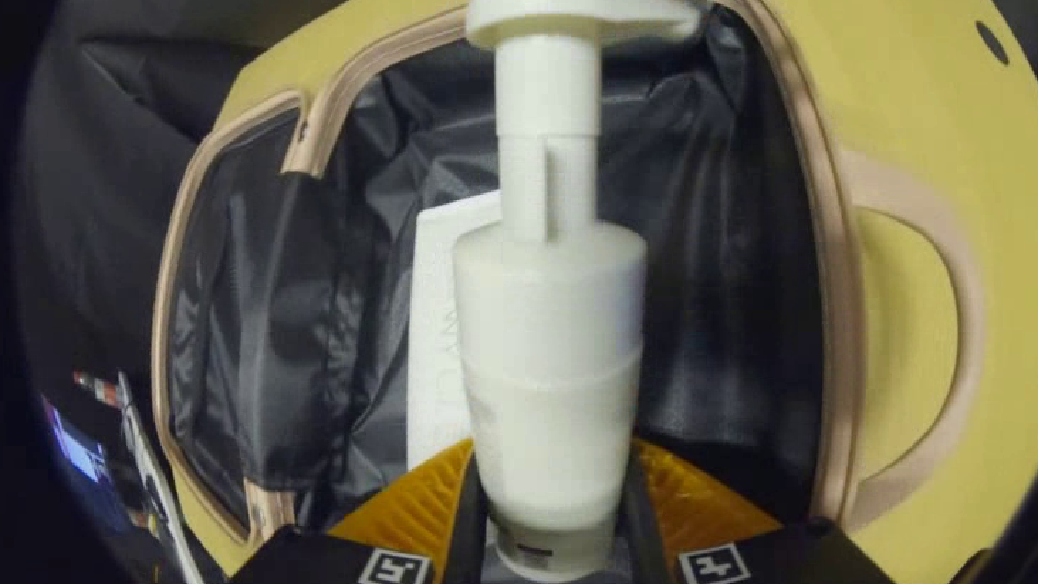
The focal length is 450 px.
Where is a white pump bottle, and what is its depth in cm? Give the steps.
Pixel: (551, 263)
Edges: (455, 261), (642, 291)
Apparent span = sqrt((642 - 455)**2 + (291 - 261)**2) = 189 px
Actual span ~ 3.6 cm
Distance = focal length * actual span / apparent span = 450 * 3.6 / 189 = 8.6 cm
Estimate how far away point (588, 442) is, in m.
0.090
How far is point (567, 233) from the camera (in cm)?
8.1
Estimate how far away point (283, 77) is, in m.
0.372
